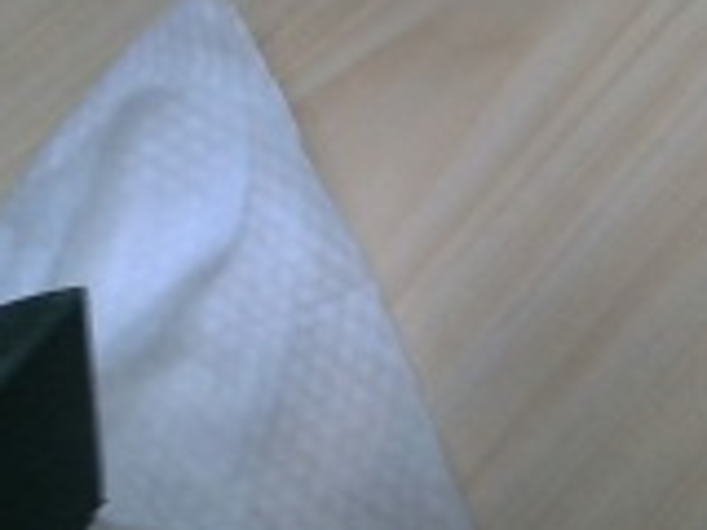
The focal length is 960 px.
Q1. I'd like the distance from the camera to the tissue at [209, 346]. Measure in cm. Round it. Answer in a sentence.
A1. Looking through the camera, the tissue at [209, 346] is about 14 cm away.

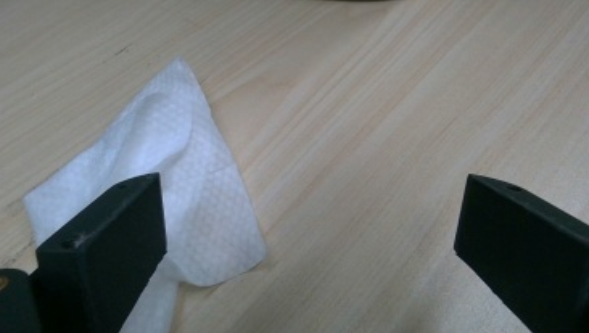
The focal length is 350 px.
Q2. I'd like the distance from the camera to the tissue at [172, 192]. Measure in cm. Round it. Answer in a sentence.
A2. Looking through the camera, the tissue at [172, 192] is about 14 cm away.

